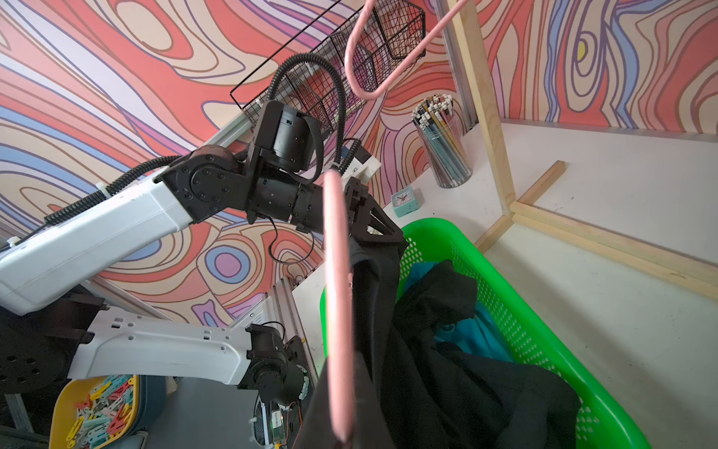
[request] What distance separates the point at 204,361 from the camera? Tell me briefly.
[reply] Along the camera's viewing axis, the point at 204,361 is 35.4 cm out.
[request] Please determine how far apart the point at 204,361 and the point at 155,130 are. Tell me briefly.
[reply] Measured in 3D, the distance from the point at 204,361 to the point at 155,130 is 42.1 cm.
[request] What's the spatial distance between the point at 227,49 and the point at 161,403? Tell me briefly.
[reply] Measured in 3D, the distance from the point at 227,49 to the point at 161,403 is 77.7 cm.
[request] Any idea how far the point at 468,175 is from the point at 257,134? Tell me briefly.
[reply] Between the point at 468,175 and the point at 257,134, the distance is 50.5 cm.
[request] please estimate depth for the point at 227,49
Tell me briefly.
[reply] The point at 227,49 appears at a camera distance of 49.4 cm.
